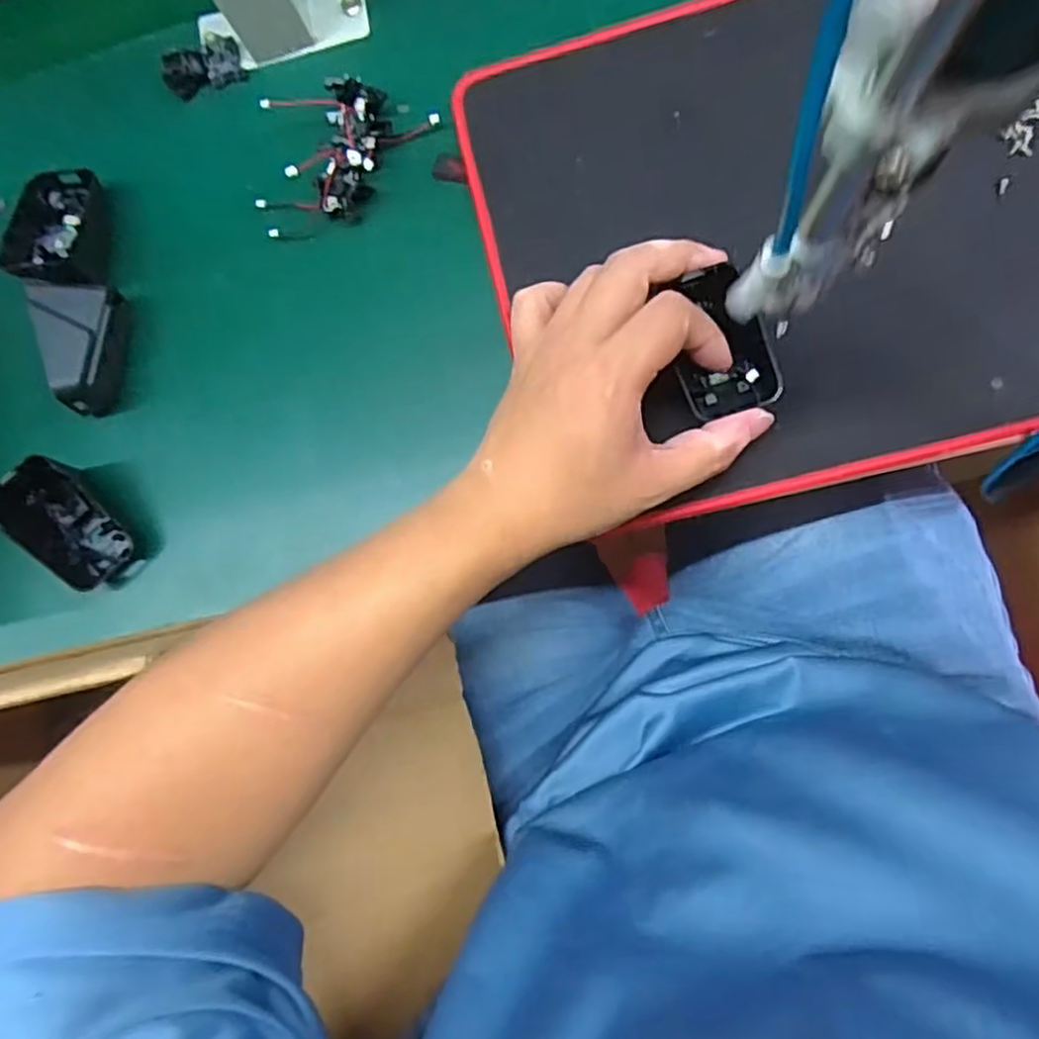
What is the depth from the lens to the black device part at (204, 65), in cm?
41.9
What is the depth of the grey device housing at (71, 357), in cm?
39.6
